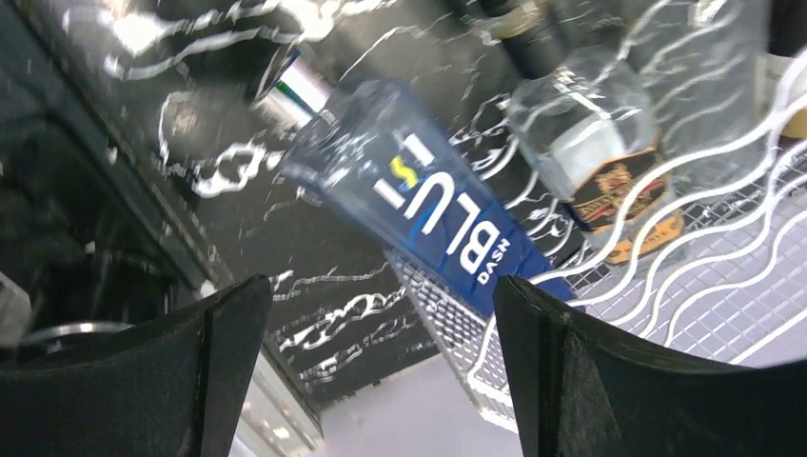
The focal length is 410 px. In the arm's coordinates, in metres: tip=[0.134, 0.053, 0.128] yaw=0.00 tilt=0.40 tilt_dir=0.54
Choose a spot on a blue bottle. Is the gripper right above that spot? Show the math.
Blue bottle: pixel (371, 156)
Spot straight below the gripper: (350, 213)
Offset right in the picture ~ 0.013 m
Offset up in the picture ~ 0.022 m
Picture right, in the arm's axes = (cos(yaw), sin(yaw)) = (cos(0.00), sin(0.00)) = (1.000, 0.000)
Picture up, in the arm's axes = (-sin(yaw), cos(yaw)) = (0.000, 1.000)
Move = offset right * picture right + offset up * picture up = 0.013 * (1.000, 0.000) + 0.022 * (0.000, 1.000) = (0.013, 0.022) m
Goal = tip + move = (0.134, 0.053) + (0.013, 0.022) = (0.147, 0.075) m
Length of the move = sqrt(0.013**2 + 0.022**2) = 0.026 m
Lined up (within 0.02 m)? 0.026 >= 0.02, so no
